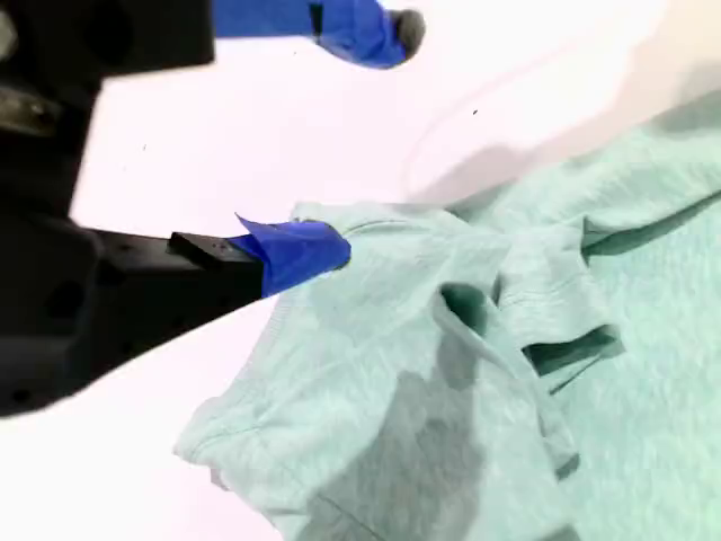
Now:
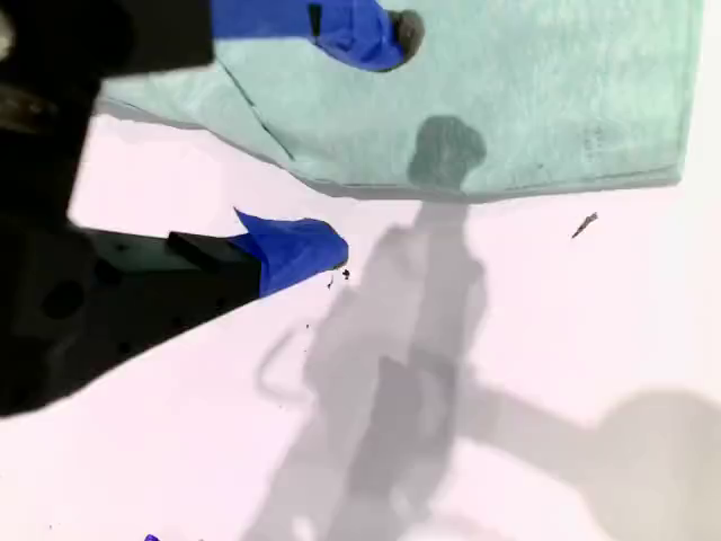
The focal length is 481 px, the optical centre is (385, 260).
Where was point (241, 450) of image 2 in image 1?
out of view
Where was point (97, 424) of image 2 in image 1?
out of view
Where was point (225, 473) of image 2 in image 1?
out of view
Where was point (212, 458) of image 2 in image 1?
out of view
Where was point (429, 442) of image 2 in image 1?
out of view
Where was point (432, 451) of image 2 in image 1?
out of view
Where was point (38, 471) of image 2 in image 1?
out of view
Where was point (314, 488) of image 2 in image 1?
out of view
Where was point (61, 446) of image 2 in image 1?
out of view
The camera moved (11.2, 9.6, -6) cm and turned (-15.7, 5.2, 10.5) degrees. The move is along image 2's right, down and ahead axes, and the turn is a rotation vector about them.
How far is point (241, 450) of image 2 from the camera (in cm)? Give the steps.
Match in image 1: out of view, so can't triangulate
Depth by eye ≈ 16.9 cm
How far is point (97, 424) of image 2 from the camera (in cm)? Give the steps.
Match in image 1: out of view, so can't triangulate
Depth by eye ≈ 22.2 cm
